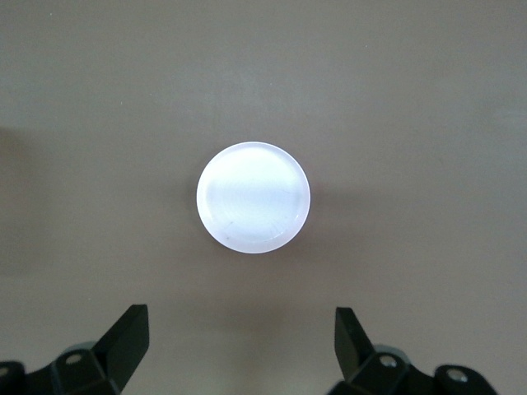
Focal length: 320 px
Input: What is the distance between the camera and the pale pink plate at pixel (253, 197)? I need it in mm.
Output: The depth is 535 millimetres.
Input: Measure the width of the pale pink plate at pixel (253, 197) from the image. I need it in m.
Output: Maybe 0.186 metres.
